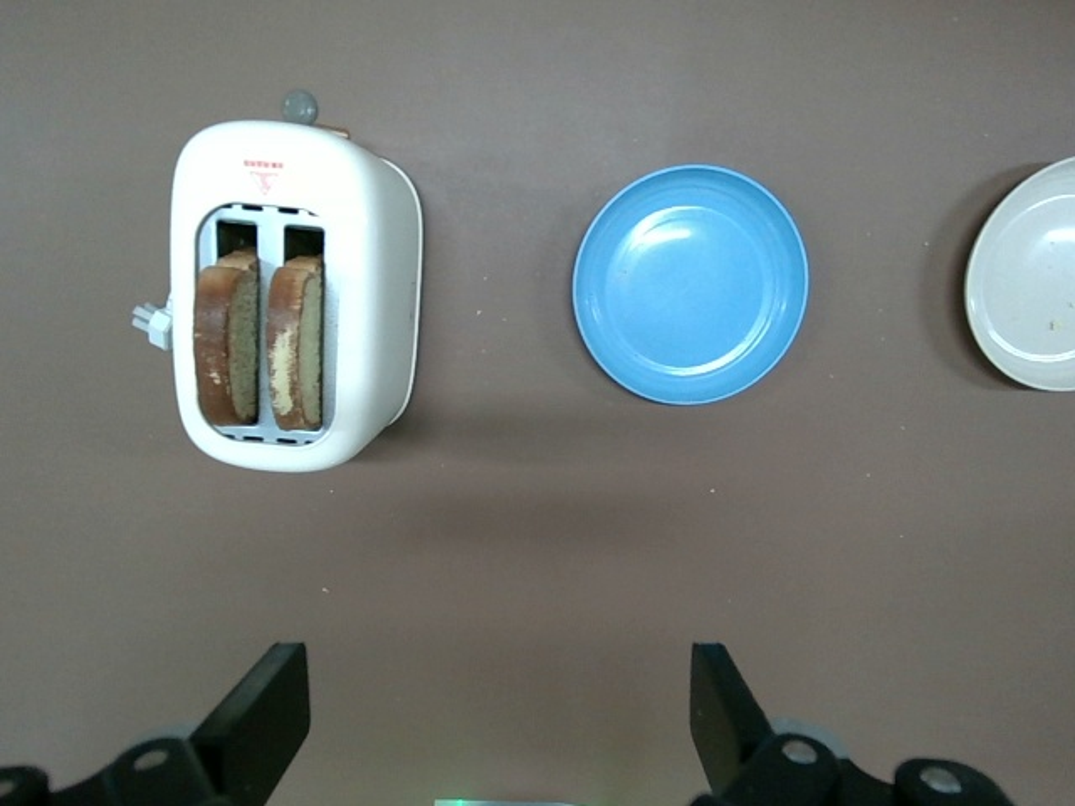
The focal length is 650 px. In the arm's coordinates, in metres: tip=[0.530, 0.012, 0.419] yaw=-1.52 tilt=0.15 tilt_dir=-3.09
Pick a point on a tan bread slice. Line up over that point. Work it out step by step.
Tan bread slice: pixel (225, 298)
Going straight down, the gripper lands at: (530, 365)
Error right in the image ~ -0.170 m
Error up in the image ~ 0.076 m
Image right, in the arm's axes = (cos(yaw), sin(yaw)) = (cos(-1.52), sin(-1.52)) = (0.051, -0.999)
Image up, in the arm's axes = (-sin(yaw), cos(yaw)) = (0.999, 0.051)
Move = error right * image right + error up * image up = -0.170 * (0.051, -0.999) + 0.076 * (0.999, 0.051) = (0.067, 0.174) m
Goal = tip + move = (0.530, 0.012) + (0.067, 0.174) = (0.597, 0.186) m
Distance to move = sqrt(0.067**2 + 0.174**2) = 0.186 m
Lined up already (within 0.02 m)? 0.186 >= 0.02, so no
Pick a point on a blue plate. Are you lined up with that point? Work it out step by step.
Blue plate: pixel (692, 277)
Going straight down, the gripper lands at: (530, 365)
Error right in the image ~ 0.139 m
Error up in the image ~ 0.074 m
Image right, in the arm's axes = (cos(yaw), sin(yaw)) = (cos(-1.52), sin(-1.52)) = (0.051, -0.999)
Image up, in the arm's axes = (-sin(yaw), cos(yaw)) = (0.999, 0.051)
Move = error right * image right + error up * image up = 0.139 * (0.051, -0.999) + 0.074 * (0.999, 0.051) = (0.081, -0.135) m
Goal = tip + move = (0.530, 0.012) + (0.081, -0.135) = (0.611, -0.123) m
Distance to move = sqrt(0.081**2 + (-0.135)**2) = 0.157 m
Lined up (within 0.02 m)? 0.157 >= 0.02, so no
